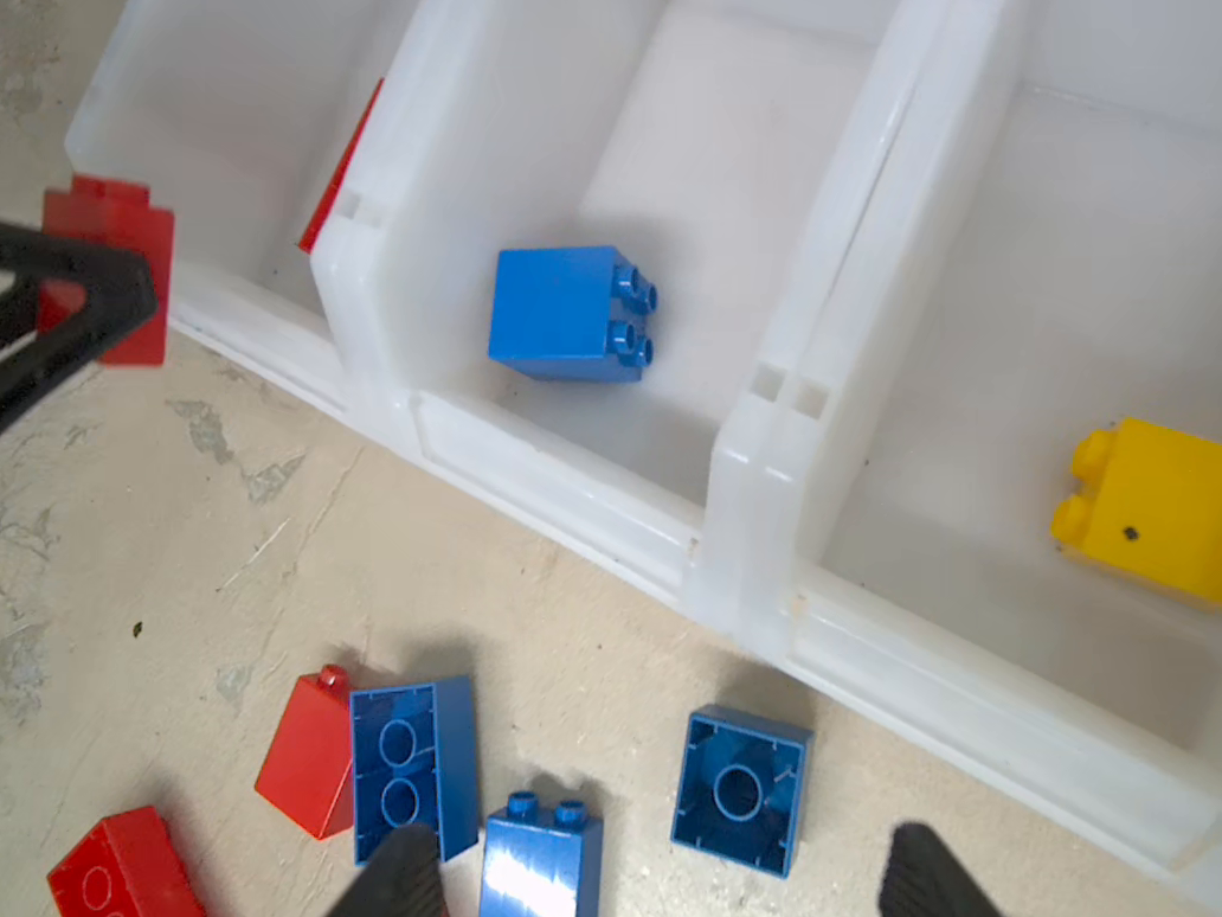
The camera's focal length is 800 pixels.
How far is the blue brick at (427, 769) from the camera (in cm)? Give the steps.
Physical size ≈ 3.8 cm
Edges: (353, 773), (476, 768)
Size in the image = sqrt((476 - 353)^2 + (773 - 768)^2) = 123 px
Distance from the camera = focal length * physical size / size in the image = 800 * 3.8 / 123 = 24.7 cm
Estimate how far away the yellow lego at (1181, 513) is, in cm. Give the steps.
Physical size ≈ 3.1 cm
Edges: (1160, 583), (1205, 440)
Size in the image = sqrt((1205 - 1160)^2 + (583 - 440)^2) = 150 px
Distance from the camera = focal length * physical size / size in the image = 800 * 3.1 / 150 = 16.5 cm
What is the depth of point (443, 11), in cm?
20.9
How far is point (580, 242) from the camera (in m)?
0.27
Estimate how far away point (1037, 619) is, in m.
0.21
